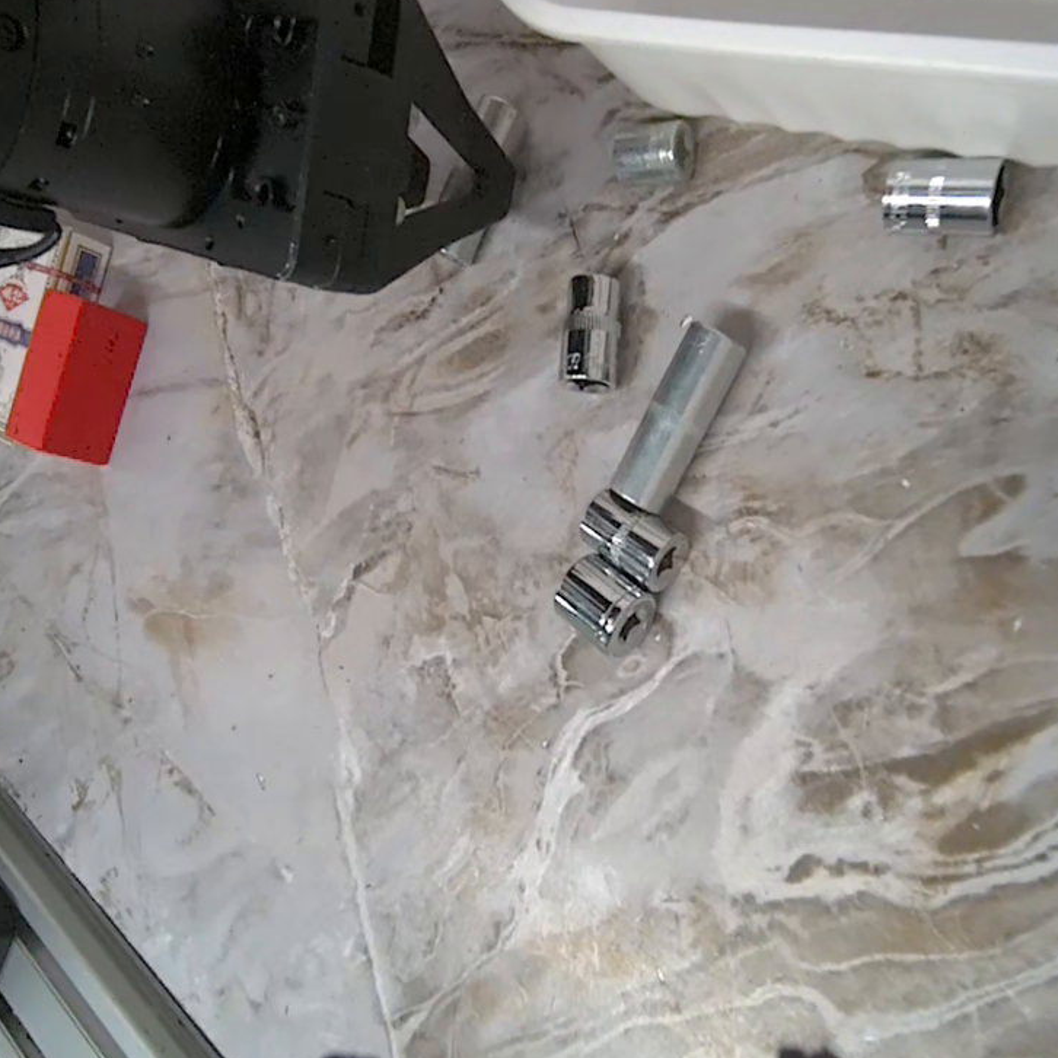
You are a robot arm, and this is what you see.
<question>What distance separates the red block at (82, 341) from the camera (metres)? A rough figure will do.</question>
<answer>0.39 m</answer>
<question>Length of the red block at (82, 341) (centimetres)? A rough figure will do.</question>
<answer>6 cm</answer>
